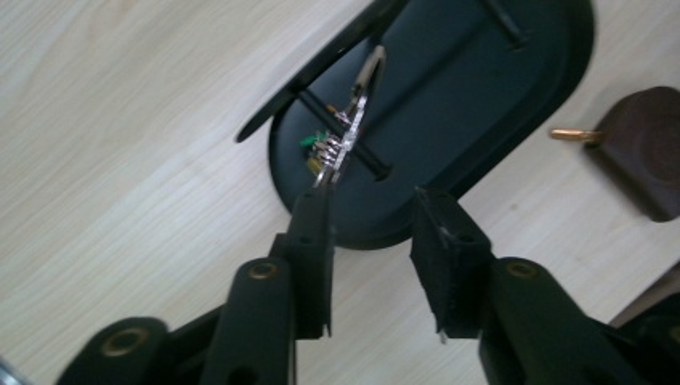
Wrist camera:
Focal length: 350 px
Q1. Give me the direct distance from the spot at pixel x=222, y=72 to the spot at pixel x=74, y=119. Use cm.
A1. 12.0 cm

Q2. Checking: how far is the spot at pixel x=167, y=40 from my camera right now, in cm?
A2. 27.2 cm

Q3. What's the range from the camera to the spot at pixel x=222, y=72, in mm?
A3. 278 mm

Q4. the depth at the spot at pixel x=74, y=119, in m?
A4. 0.270 m

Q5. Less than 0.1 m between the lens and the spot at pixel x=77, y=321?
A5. No

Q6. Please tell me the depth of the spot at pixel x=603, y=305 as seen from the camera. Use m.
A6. 0.328 m

